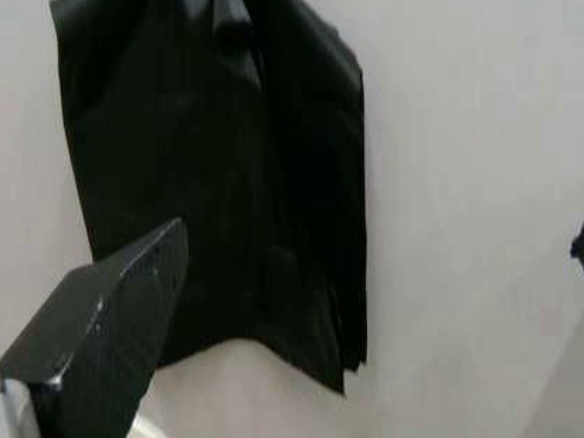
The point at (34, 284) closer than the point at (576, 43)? no
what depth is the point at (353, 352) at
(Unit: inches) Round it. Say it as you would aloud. twenty-one inches
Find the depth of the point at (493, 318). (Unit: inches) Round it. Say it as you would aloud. twenty-one inches
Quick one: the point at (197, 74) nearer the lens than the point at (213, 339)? yes
